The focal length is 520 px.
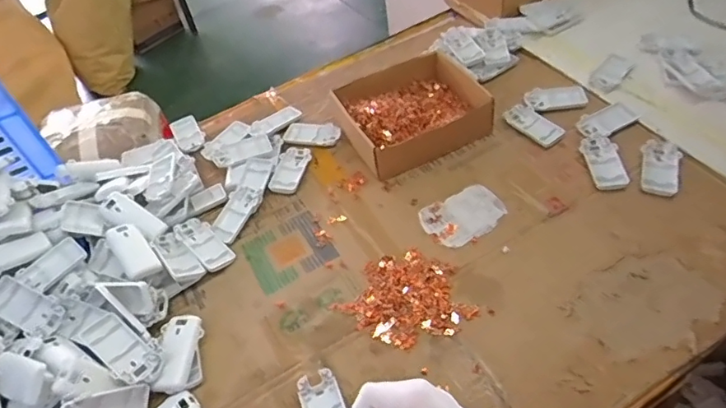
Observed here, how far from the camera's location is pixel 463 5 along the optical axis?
102.5 centimetres

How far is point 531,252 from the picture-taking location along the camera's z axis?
0.664 metres

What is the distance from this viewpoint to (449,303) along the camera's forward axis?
0.635 meters

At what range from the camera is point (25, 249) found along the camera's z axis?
67.8cm

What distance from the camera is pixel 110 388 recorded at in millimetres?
567

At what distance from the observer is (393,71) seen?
2.869ft

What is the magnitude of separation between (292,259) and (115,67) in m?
1.720

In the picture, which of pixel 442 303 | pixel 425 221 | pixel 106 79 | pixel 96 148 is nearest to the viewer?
pixel 442 303

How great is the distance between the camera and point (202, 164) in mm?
859

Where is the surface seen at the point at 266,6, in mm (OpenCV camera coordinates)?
(-444, -905, 2384)

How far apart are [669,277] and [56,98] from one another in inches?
80.30

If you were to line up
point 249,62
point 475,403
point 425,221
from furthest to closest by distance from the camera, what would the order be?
1. point 249,62
2. point 425,221
3. point 475,403

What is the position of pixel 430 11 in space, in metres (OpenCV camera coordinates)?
(0.196, -0.564, 1.516)

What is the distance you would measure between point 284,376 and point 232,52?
1.971m

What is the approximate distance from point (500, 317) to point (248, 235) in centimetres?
36.5

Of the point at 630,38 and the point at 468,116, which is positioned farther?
the point at 630,38

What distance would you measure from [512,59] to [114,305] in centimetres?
72.4

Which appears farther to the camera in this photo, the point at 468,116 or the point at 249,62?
the point at 249,62

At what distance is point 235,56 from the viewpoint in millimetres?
2300

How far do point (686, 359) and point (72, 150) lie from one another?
1.274 meters

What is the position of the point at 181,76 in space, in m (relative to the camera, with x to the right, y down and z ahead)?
(-0.788, -0.552, 2.253)

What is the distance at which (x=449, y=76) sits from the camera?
0.845 meters

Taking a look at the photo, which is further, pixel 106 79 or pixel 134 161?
pixel 106 79
